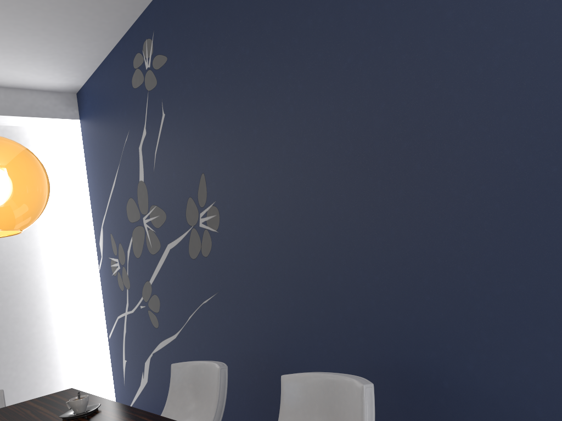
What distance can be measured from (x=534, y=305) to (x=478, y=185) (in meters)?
0.48

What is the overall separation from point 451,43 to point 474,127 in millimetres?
351

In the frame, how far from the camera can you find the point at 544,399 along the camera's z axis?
1.73 meters

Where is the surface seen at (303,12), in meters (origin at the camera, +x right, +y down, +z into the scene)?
(0.12, -1.04, 2.55)

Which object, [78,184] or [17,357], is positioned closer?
[17,357]

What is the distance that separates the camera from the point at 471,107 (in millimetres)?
1870

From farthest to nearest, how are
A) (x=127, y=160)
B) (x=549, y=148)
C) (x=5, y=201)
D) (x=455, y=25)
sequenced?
(x=127, y=160) → (x=455, y=25) → (x=549, y=148) → (x=5, y=201)

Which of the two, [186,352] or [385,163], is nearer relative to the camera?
[385,163]

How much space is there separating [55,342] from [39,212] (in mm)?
4108

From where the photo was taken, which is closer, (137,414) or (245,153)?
(137,414)

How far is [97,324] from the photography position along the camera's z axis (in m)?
5.34

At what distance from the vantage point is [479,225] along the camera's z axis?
1.87m

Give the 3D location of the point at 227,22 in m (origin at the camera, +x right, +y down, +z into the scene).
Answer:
(-0.34, -1.19, 3.08)

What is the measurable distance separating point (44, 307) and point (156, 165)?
7.42 feet

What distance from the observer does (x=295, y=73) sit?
8.60ft

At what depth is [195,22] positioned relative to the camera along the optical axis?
133 inches

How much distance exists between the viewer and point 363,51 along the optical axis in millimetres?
2258

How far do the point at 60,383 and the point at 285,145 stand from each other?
3.88 m

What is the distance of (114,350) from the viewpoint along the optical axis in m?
4.95

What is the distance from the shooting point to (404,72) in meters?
2.09

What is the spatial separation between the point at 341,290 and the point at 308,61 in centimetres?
119

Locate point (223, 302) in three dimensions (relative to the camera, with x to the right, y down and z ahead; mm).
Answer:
(-391, 630, 3316)

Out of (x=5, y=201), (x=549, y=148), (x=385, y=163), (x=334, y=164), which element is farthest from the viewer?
(x=334, y=164)
